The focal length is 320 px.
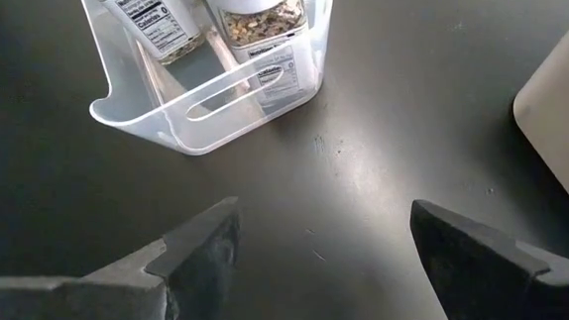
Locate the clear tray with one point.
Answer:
(175, 136)

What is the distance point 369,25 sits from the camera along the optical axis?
0.25m

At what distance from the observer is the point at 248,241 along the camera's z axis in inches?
8.44

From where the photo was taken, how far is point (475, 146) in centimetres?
20.9

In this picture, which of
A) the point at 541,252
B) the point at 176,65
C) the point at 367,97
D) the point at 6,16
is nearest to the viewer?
the point at 541,252

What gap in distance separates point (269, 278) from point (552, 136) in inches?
7.42

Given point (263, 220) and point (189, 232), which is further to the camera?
point (263, 220)

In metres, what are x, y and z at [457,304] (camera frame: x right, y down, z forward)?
(0.044, 0.037, 0.080)

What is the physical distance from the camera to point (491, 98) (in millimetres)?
217

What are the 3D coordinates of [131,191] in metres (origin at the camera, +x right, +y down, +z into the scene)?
(-0.112, 0.023, 0.237)

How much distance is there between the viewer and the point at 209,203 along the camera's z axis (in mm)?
226

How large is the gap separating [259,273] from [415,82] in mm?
173

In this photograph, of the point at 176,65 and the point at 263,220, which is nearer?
the point at 263,220

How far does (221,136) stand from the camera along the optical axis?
22.4 cm

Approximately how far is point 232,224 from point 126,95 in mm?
148

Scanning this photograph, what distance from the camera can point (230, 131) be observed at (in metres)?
0.22

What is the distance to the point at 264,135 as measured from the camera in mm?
235

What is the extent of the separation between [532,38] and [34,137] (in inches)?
15.47
